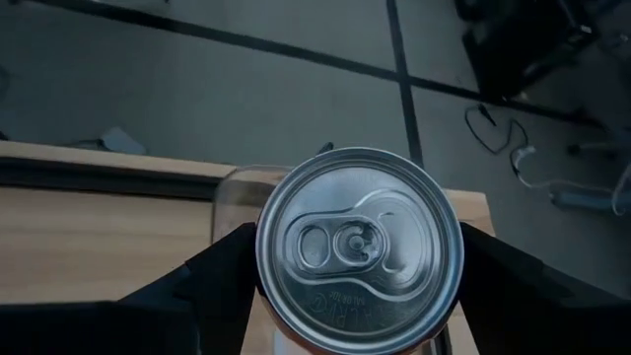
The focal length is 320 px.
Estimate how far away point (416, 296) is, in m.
0.08
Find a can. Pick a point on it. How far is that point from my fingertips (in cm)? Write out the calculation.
Where the fingertips would meet: at (349, 234), depth ≈ 10.9 cm
Can: at (360, 250), depth ≈ 8.9 cm
Forward = object depth − fingertip depth = 8.9 − 10.9 = -2.0 cm
Right of the fingertips ≈ 0.1 cm
Down from the fingertips ≈ 0.1 cm
Total distance = √(forward² + right² + down²) = √((-2.0)² + 0.1² + 0.1²) = 2.0 cm
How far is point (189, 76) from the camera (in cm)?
116.4
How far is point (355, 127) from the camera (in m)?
1.35
